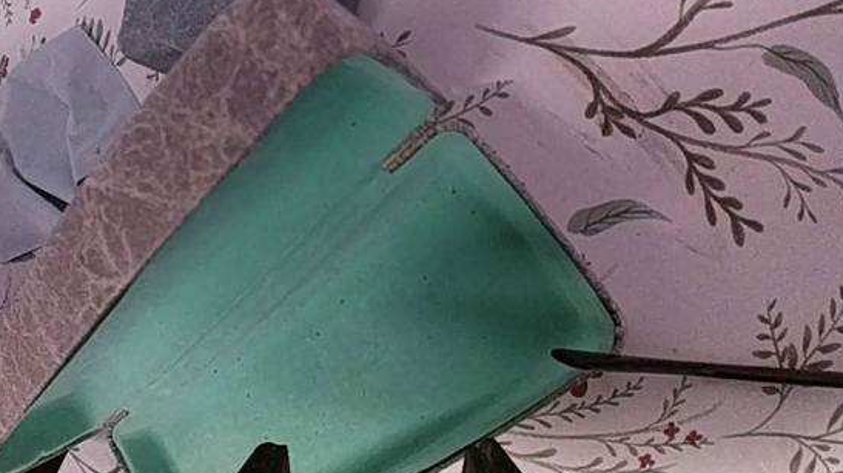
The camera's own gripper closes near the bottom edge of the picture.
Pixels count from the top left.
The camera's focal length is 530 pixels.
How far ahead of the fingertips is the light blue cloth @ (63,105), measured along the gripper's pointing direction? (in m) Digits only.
0.132
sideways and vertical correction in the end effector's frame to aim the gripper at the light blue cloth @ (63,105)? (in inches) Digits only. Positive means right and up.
-5.2, 1.5
